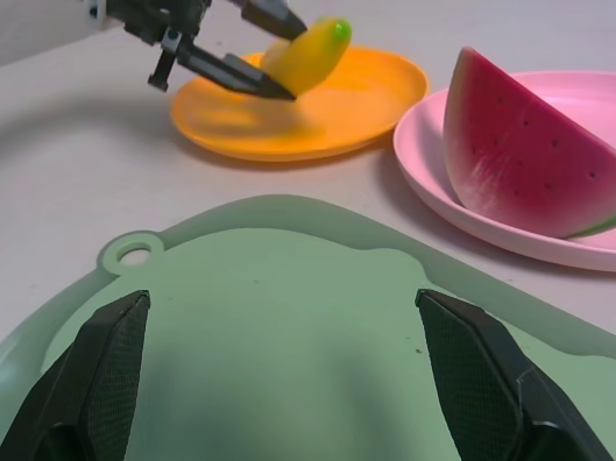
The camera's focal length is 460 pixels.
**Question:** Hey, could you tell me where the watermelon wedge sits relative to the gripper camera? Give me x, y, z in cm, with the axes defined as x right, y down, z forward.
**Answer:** (12.8, -5.1, 20.6)

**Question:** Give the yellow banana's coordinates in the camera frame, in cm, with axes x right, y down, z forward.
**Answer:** (3.5, -13.9, 29.6)

